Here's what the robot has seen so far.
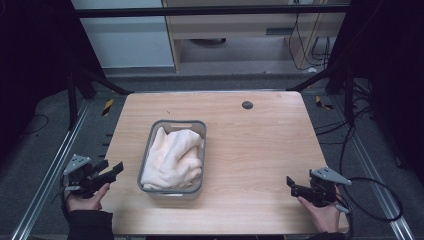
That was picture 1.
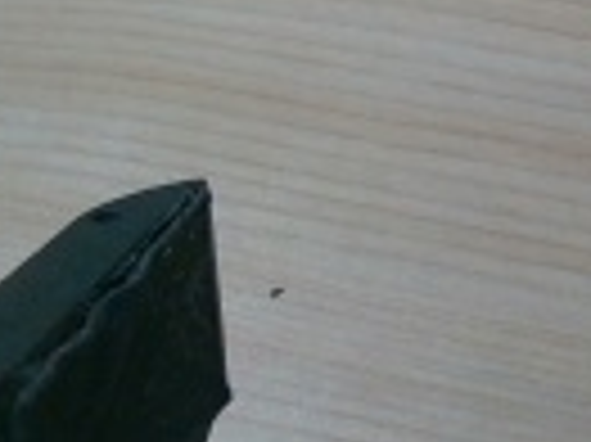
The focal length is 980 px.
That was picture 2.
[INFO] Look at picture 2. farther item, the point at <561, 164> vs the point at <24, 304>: The point at <561, 164>.
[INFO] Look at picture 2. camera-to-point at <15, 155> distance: 20.7 centimetres.
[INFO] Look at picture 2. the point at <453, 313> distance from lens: 16.1 centimetres.
